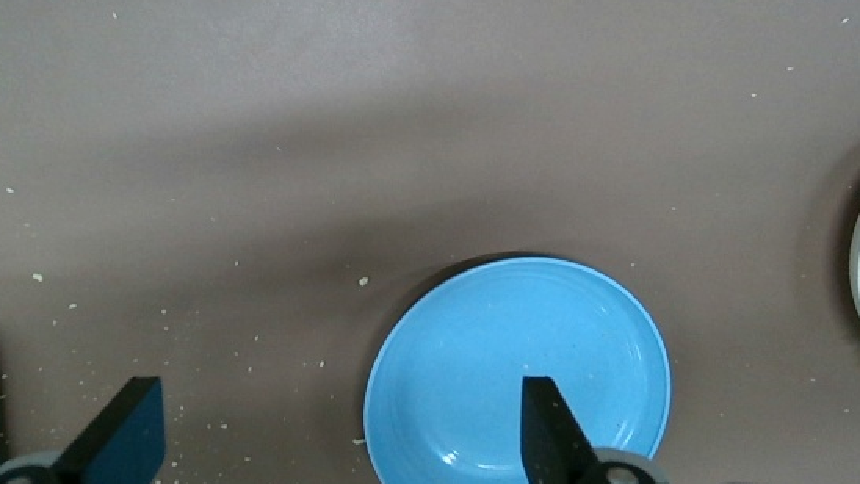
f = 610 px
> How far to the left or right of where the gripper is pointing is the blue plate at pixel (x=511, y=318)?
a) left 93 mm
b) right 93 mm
b)
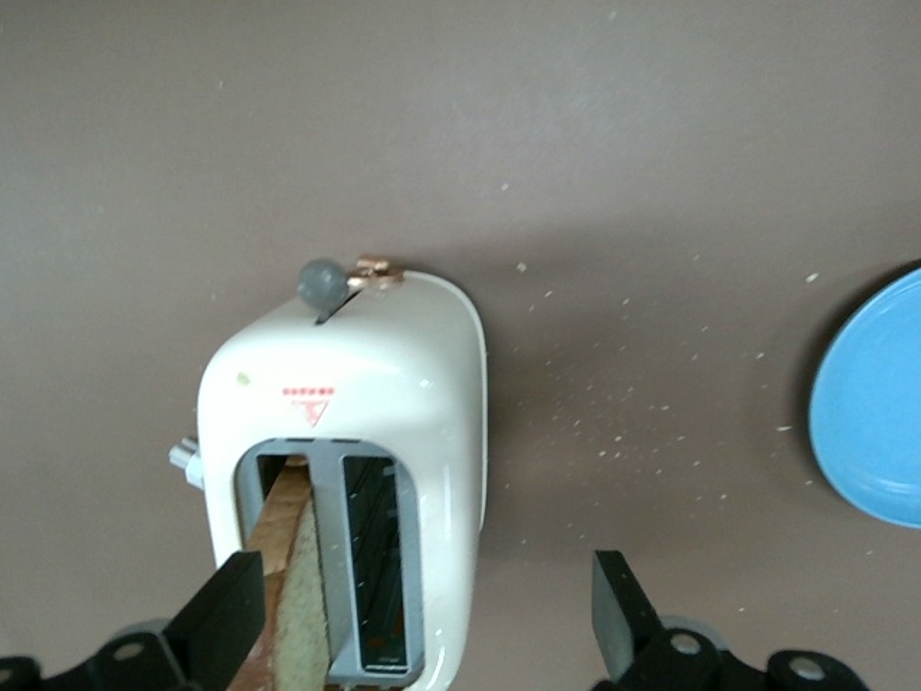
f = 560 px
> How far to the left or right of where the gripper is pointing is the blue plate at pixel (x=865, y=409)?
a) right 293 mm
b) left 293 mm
a)
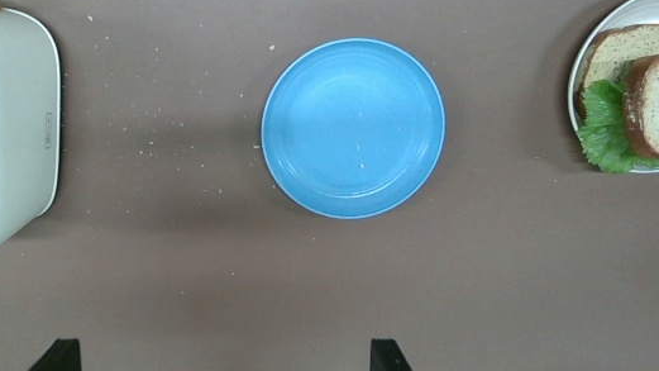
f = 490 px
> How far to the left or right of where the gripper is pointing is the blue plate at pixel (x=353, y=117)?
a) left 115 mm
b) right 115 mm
b)
